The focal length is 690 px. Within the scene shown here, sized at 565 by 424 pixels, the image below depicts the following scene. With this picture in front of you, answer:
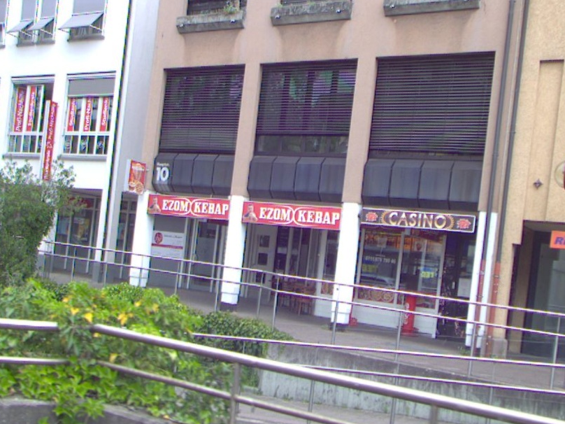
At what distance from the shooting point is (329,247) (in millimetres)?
21345

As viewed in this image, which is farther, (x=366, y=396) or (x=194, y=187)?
(x=194, y=187)

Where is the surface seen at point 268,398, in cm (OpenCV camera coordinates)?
(-27, 353, 1333)

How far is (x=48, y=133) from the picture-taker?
84.2 feet

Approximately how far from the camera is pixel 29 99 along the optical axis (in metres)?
27.3

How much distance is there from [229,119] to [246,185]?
358cm

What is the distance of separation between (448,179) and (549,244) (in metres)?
3.25

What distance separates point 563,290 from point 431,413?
638cm

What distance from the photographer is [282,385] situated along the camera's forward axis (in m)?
13.3

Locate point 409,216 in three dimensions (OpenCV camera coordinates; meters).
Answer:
(2.91, 0.11, 15.90)

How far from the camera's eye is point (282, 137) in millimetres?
18209

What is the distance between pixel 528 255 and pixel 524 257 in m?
0.12

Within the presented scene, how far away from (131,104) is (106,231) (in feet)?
14.2

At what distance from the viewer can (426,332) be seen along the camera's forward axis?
17.8 metres

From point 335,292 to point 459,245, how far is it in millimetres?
3655

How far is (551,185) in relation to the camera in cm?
1439

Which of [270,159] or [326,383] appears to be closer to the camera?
[326,383]

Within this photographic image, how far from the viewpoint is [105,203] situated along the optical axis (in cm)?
2430

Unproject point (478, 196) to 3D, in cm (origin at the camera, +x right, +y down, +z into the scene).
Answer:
(428, -32, 1512)

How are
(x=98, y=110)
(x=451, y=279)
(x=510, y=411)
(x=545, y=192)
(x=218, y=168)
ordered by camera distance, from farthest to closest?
(x=98, y=110) > (x=218, y=168) > (x=451, y=279) > (x=545, y=192) > (x=510, y=411)

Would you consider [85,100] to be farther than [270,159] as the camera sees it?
Yes

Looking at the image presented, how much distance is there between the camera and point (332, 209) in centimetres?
1685

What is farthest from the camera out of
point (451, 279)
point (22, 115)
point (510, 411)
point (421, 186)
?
point (22, 115)
